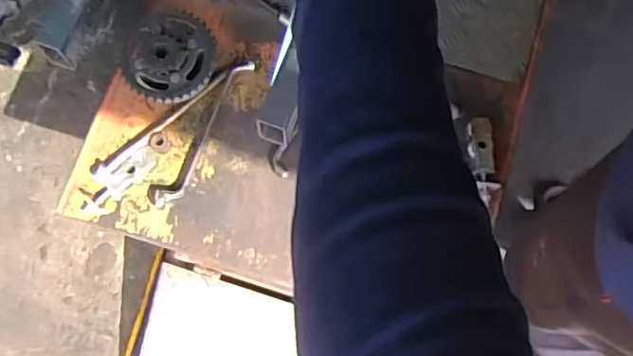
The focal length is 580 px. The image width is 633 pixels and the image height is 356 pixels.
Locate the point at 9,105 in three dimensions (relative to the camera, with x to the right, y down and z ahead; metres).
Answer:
(-0.690, -0.163, 1.295)

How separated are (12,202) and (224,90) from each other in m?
0.686

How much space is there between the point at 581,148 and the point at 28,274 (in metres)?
1.214

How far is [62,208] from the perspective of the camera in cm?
83.2

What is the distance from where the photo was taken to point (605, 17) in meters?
1.385

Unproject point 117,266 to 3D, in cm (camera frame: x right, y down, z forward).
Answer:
(-42.0, 18.8, 122.2)

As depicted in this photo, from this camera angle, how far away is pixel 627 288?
1.305ft

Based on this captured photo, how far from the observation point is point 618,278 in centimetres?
40.5

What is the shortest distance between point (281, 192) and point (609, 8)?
103.7 cm

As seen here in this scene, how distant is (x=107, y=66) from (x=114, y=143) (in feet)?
1.828

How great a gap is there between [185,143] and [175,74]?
101 mm

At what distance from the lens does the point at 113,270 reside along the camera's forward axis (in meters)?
1.219

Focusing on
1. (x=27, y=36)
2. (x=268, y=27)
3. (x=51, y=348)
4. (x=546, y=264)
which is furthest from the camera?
(x=27, y=36)

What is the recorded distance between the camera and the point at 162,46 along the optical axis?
2.639 feet

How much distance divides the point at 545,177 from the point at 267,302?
667mm

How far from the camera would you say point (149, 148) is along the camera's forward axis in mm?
828

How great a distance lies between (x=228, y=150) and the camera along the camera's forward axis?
33.21 inches

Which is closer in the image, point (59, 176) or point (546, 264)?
point (546, 264)

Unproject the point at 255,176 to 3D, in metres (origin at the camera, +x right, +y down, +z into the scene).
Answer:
(-0.089, -0.002, 0.836)

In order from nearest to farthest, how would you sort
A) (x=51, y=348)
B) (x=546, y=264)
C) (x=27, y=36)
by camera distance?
(x=546, y=264), (x=51, y=348), (x=27, y=36)

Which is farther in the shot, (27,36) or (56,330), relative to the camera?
(27,36)

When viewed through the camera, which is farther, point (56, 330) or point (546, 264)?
point (56, 330)

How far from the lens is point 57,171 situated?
1254 millimetres
